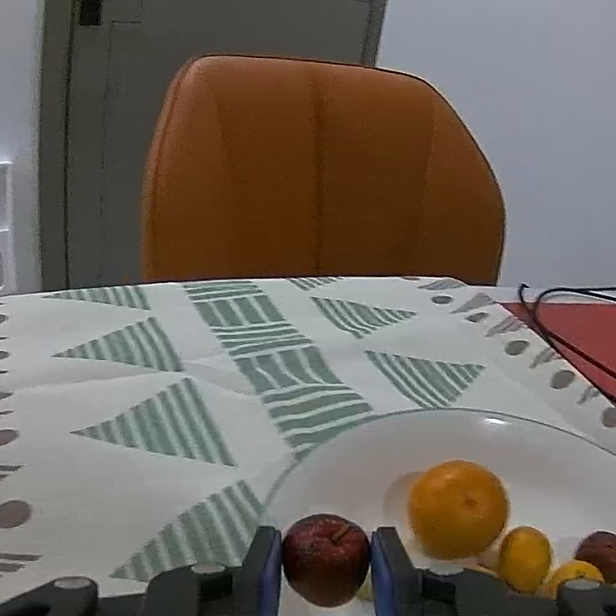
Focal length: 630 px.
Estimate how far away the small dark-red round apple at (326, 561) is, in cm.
14.1
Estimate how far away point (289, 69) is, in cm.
68.7
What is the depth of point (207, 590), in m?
0.101
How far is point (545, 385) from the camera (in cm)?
38.4
